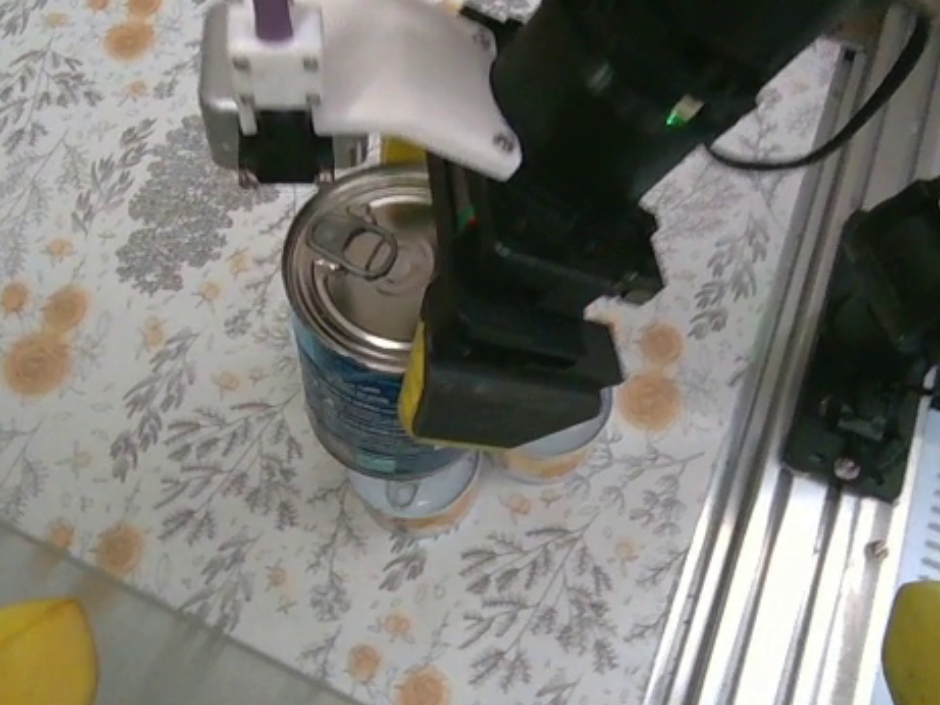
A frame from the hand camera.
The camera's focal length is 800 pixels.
Prompt: What is the distance between the camera and the tall blue-labelled cylindrical tin at x=355, y=267 in cm? Roughly is fine.
Response: 27

Prompt: How far does the tall blue-labelled cylindrical tin at x=355, y=267 sit to either side of the jaws in cm? Roughly is fine. Positive means right.
Response: -4

